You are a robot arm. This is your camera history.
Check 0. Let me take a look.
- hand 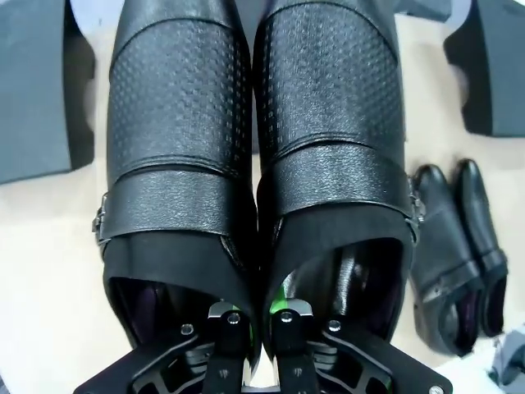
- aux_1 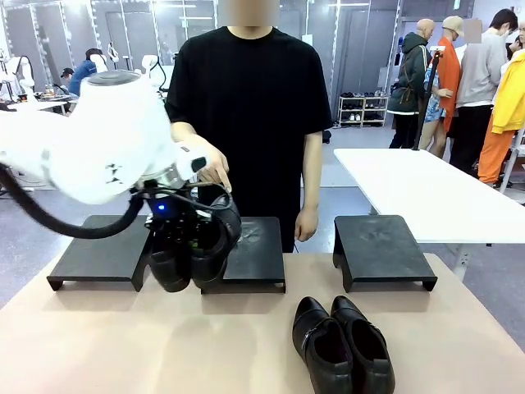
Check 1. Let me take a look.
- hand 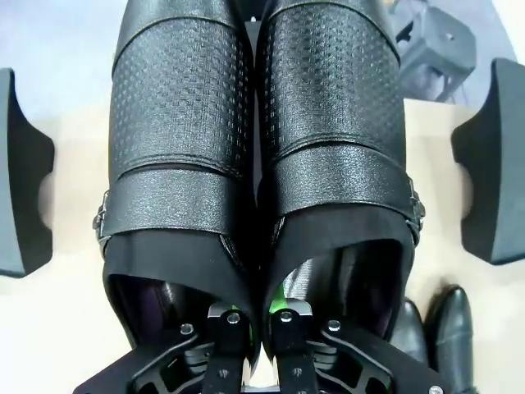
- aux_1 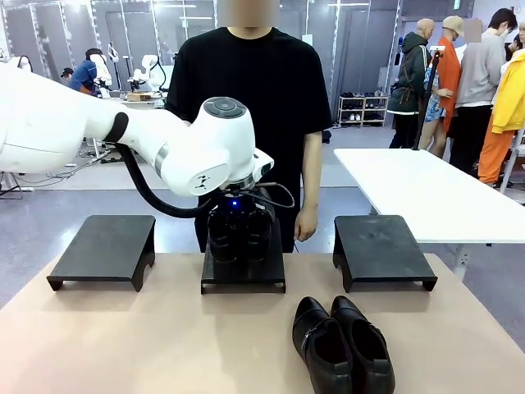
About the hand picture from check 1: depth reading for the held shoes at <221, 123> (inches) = 4.3
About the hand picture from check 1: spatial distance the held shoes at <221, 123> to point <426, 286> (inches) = 13.8
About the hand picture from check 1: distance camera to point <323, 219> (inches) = 3.8
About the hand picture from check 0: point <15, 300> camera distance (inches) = 12.9
